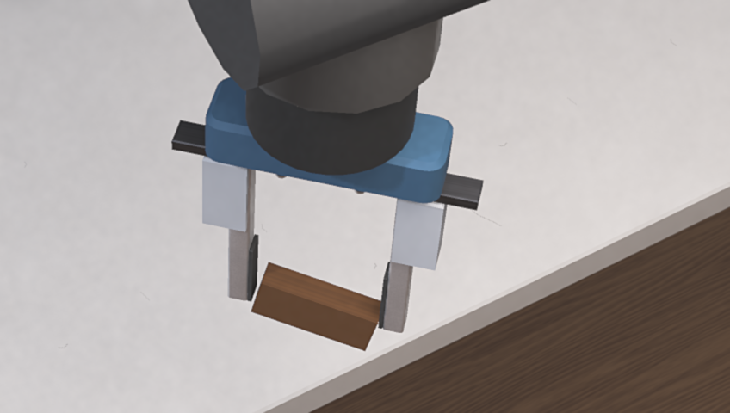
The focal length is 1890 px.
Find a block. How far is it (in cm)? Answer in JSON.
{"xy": [317, 306], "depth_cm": 86.9}
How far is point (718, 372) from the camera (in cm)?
183.4
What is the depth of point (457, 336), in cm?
115.2
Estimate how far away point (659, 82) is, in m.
1.236
